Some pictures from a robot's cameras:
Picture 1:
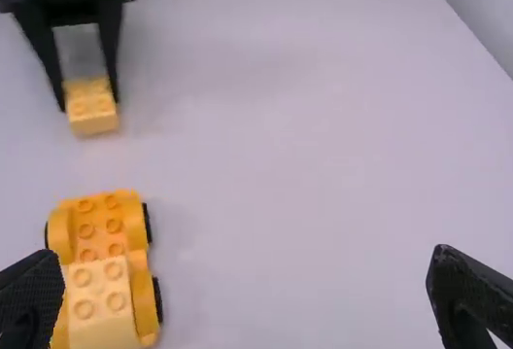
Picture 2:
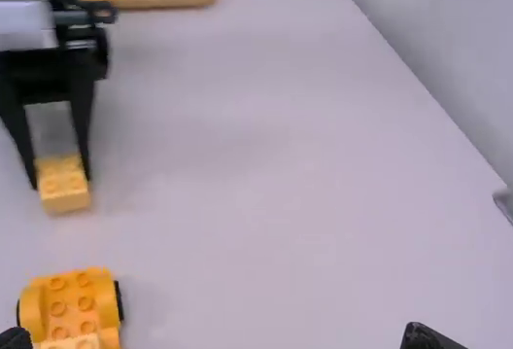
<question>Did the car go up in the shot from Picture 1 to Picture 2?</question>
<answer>no</answer>
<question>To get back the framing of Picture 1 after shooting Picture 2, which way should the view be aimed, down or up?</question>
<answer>down</answer>
